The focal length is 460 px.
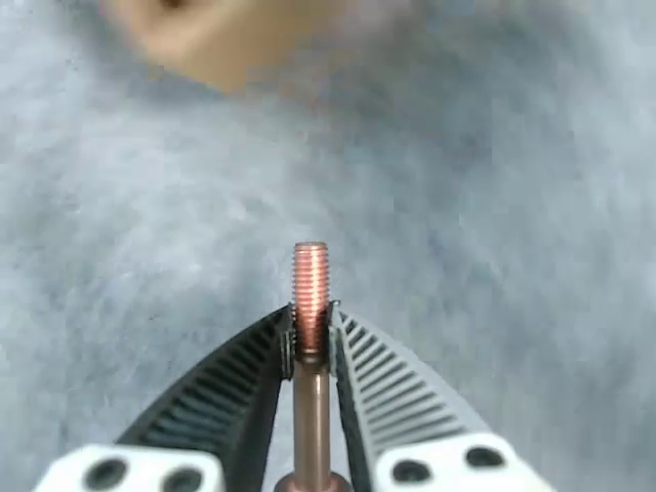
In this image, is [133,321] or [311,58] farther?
[133,321]

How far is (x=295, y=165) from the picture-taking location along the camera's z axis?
0.163 metres

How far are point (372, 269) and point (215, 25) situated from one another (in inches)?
3.57

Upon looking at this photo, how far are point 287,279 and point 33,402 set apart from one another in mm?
125

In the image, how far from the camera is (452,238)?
0.517ft

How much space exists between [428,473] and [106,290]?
0.492 ft

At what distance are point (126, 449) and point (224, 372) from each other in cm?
2.7

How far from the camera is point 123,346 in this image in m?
0.184

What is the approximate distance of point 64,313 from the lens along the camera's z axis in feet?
0.611

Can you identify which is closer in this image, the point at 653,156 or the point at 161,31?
the point at 161,31

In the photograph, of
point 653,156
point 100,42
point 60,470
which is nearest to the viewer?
point 60,470

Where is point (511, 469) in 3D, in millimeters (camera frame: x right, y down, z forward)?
(29, 35, 72)

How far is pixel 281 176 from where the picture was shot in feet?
0.539

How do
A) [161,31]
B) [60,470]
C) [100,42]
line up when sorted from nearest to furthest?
[60,470], [161,31], [100,42]

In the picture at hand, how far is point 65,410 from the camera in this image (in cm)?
19.3

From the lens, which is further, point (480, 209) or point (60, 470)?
point (480, 209)

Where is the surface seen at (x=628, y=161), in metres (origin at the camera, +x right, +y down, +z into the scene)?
(0.095, -0.027, 0.146)

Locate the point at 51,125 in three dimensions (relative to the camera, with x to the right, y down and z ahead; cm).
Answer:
(-10.4, -4.6, 17.6)

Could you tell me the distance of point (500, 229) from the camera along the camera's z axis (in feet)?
0.508

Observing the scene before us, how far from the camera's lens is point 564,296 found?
15.4 centimetres

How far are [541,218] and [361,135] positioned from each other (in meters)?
0.066

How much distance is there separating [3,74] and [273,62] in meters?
0.109

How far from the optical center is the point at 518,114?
15.0cm
